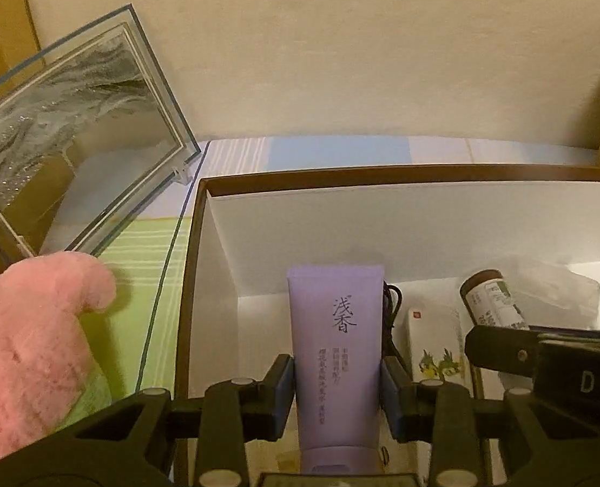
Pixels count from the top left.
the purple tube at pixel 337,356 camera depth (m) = 0.144
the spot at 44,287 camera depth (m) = 0.200
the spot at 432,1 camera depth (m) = 0.313
